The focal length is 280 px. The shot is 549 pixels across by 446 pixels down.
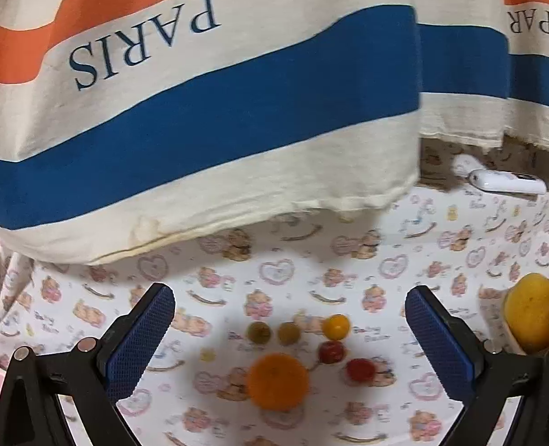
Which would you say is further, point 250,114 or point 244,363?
point 244,363

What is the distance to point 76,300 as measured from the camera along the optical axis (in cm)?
25.9

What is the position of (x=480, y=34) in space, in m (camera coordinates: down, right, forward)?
(-0.158, 0.174, 0.142)

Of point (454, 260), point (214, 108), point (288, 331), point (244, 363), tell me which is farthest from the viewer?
point (454, 260)

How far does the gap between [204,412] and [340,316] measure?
0.16 m

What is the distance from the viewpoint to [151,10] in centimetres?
14.4

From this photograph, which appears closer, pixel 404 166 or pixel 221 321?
pixel 404 166

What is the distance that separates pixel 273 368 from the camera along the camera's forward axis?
19.0cm

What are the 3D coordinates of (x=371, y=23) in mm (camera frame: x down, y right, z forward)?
(-107, 52, 114)

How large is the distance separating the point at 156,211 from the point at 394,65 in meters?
0.18

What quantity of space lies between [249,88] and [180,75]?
5.1 centimetres

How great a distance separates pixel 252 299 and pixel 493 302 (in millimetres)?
321

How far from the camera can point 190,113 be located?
0.17m

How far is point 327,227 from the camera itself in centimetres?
25.8

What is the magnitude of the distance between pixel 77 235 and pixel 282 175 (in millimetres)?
169

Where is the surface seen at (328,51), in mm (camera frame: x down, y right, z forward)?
(-99, 30, 134)

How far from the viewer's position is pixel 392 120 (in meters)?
0.13

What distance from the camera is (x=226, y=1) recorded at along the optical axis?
0.14 metres

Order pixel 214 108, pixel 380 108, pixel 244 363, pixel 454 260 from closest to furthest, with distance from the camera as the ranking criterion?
pixel 380 108
pixel 214 108
pixel 244 363
pixel 454 260

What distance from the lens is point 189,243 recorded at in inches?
10.32

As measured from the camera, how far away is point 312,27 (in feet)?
0.45

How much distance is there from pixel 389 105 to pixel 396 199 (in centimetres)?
5.3

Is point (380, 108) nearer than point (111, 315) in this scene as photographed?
Yes
